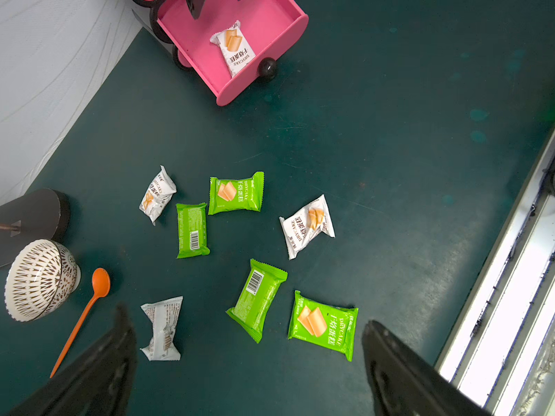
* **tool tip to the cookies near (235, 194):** 9.7 inches
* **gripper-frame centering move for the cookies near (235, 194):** left 0.8 inches, down 2.1 inches
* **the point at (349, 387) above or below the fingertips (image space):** below
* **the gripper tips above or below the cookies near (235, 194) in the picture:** below
